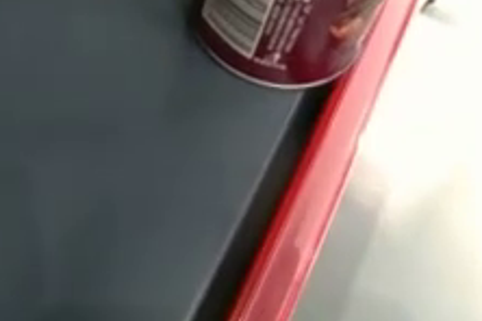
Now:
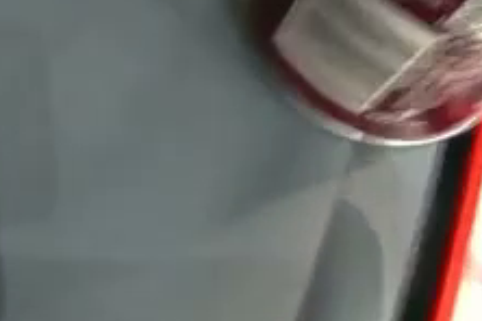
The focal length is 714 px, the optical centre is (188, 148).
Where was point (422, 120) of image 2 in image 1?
[284, 63]
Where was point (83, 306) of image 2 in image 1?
[63, 149]
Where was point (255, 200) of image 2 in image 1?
[177, 104]
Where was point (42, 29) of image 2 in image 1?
[57, 1]
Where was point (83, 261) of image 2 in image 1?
[66, 125]
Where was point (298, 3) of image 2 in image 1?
out of view
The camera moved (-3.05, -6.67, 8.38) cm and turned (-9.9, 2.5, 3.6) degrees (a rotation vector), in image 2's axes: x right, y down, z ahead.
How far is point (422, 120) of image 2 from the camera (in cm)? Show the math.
Match in image 1: (284, 63)
Lens distortion: small
Without the rotation = (284, 63) rotated by (9.9, -2.5, -3.6) degrees = (246, -70)
Shift in y = -70 - 120 = -190 px
Pixels from centre = -70 - 148 = -218 px
Depth = (focal length * move down - pixels from centre * move ahead) / shift = (714 * (-6.67) - (-218) * 8.38) / (-190) = (-4762.38 - (-1826.84)) / (-190) = -2935.54 / (-190) = 15.5 cm
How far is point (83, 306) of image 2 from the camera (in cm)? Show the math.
Match in image 1: (63, 149)
Lens distortion: small
Without the rotation = (63, 149) rotated by (9.9, -2.5, -3.6) degrees = (25, 33)
Shift in y = 33 - 306 = -273 px
Pixels from centre = 33 - 148 = -115 px
Depth = (focal length * move down - pixels from centre * move ahead) / shift = (714 * (-6.67) - (-115) * 8.38) / (-273) = (-4762.38 - (-963.7)) / (-273) = -3798.68 / (-273) = 13.9 cm
